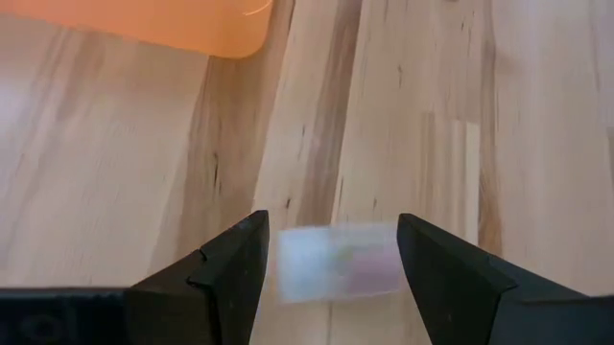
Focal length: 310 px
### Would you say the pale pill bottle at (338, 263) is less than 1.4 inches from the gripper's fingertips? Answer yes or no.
No.

